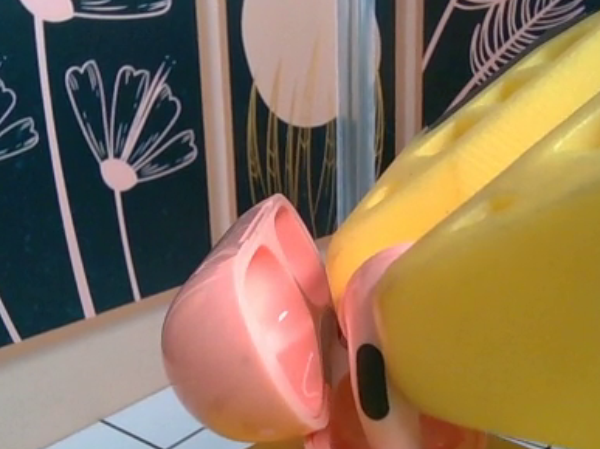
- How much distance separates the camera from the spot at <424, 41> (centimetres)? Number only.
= 83.4
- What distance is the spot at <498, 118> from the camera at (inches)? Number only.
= 3.2
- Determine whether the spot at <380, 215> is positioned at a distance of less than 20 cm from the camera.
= Yes
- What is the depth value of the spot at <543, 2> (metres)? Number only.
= 0.725
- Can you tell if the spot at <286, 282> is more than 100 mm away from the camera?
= No
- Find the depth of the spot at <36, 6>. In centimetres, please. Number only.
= 55.3
